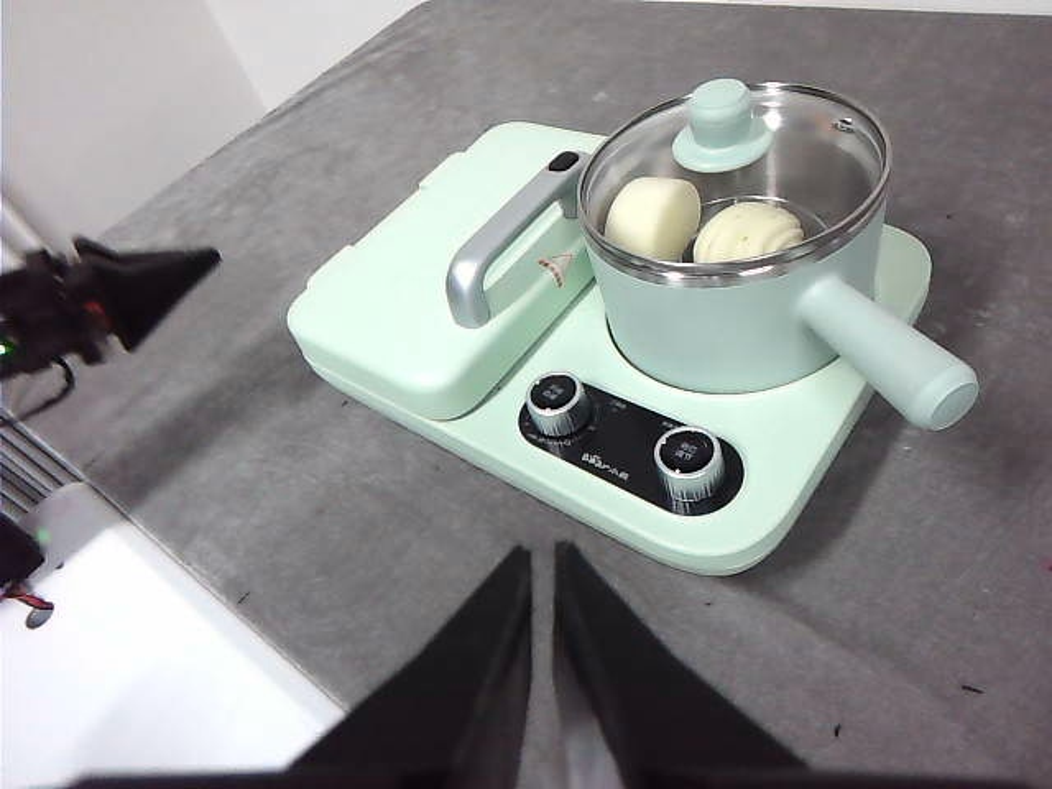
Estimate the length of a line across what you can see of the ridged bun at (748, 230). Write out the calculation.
True span: about 5.3 cm
Endpoints: (697, 235), (800, 227)
Apparent span = sqrt((800 - 697)^2 + (235 - 227)^2) = 103 px
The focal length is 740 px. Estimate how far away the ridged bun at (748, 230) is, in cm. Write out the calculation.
Distance = focal length * true span / apparent span = 740 * 5.3 / 103 = 38.1 cm
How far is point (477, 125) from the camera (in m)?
0.780
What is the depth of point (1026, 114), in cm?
57.1
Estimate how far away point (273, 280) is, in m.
0.688
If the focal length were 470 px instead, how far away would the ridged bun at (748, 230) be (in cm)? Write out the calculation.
Distance = focal length * true span / apparent span = 470 * 5.3 / 103 = 24.2 cm
